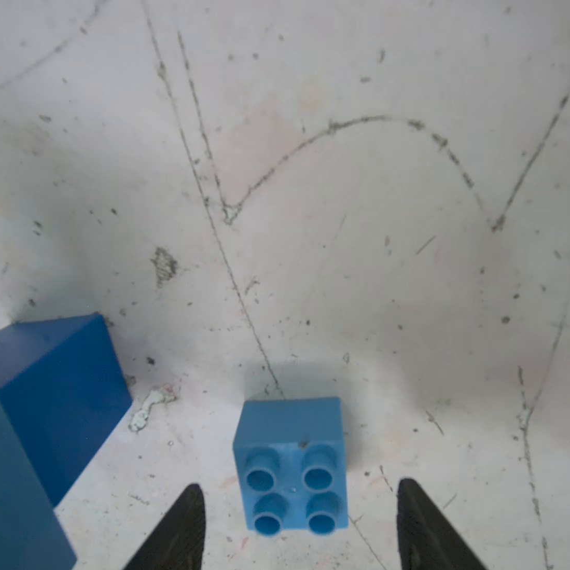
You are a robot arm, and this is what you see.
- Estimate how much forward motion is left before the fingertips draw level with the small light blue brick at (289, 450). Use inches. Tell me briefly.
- That'd be 0.3 in.
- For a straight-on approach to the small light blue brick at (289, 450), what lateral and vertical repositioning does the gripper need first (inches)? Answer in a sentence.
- Move the gripper 0.1 in to the left and 0.4 in up.
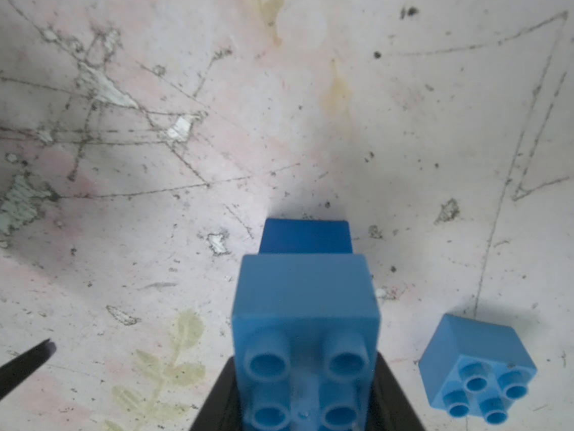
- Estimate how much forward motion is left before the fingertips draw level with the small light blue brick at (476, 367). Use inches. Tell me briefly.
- That'd be 1.0 in.
